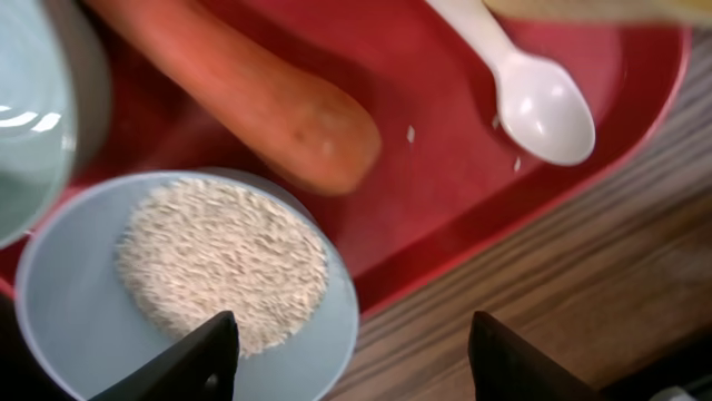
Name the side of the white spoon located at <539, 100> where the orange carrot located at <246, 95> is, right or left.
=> left
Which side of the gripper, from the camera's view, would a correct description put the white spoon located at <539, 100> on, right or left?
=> right
